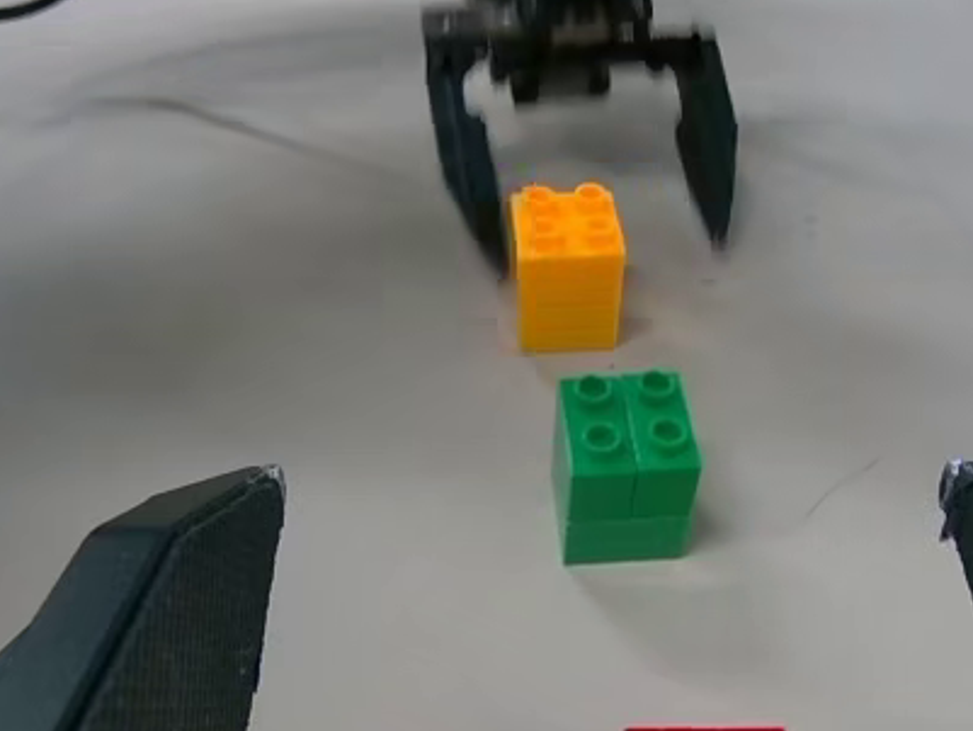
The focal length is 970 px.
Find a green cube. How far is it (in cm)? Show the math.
Position in the image: (668, 457)
Endpoints: (658, 371), (666, 515)
Span in pixels = √((666 - 658)² + (515 - 371)²) = 144 px
Actual span ≈ 3.4 cm
Distance = focal length · actual span / span in pixels = 970 · 3.4 / 144 = 22.9 cm
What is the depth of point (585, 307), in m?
0.278
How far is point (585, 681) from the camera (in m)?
0.217
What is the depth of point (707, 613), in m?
0.229
